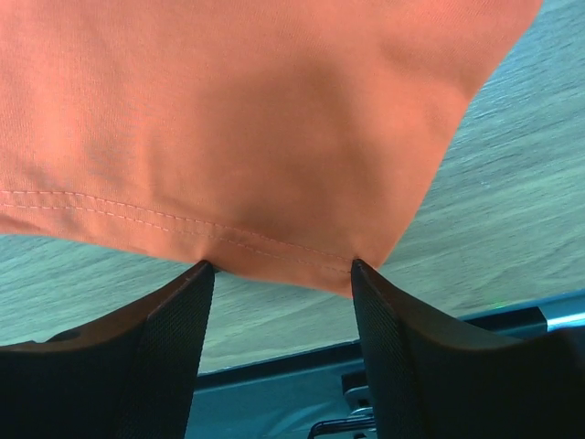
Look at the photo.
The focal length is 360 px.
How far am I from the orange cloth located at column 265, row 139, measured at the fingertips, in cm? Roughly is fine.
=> 6 cm
